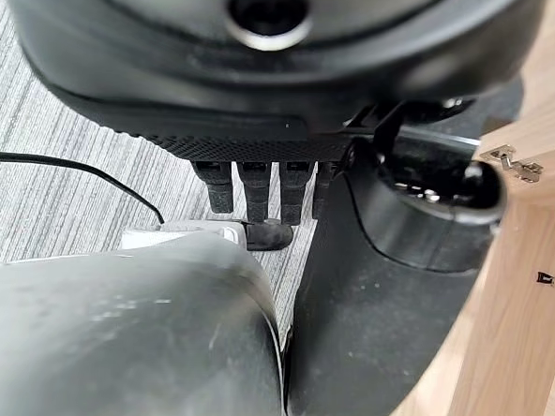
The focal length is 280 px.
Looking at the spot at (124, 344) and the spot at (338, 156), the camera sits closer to the spot at (124, 344).
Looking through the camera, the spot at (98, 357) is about 6.8 centimetres away.
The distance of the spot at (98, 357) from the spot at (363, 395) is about 6.5 centimetres.
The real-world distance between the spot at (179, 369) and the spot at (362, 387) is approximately 4.4 centimetres.
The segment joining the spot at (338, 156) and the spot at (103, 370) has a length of 8.2 centimetres.
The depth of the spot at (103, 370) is 6.5 centimetres.
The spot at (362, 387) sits 7.0 centimetres from the camera.
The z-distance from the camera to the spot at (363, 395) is 7.1 centimetres.
